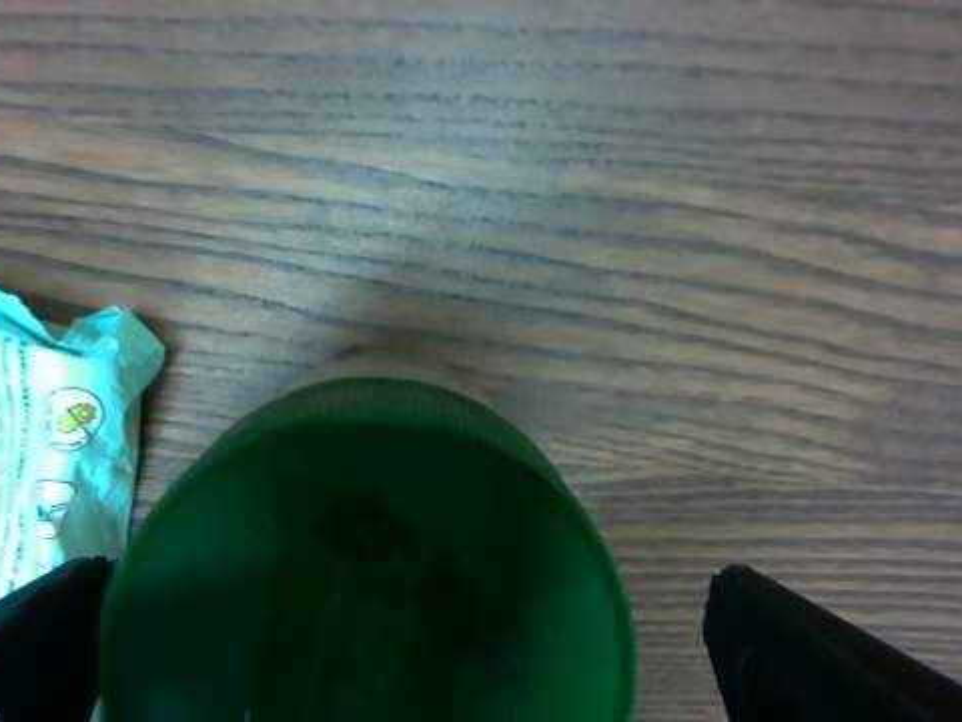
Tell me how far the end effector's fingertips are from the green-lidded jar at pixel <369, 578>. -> 0.017m
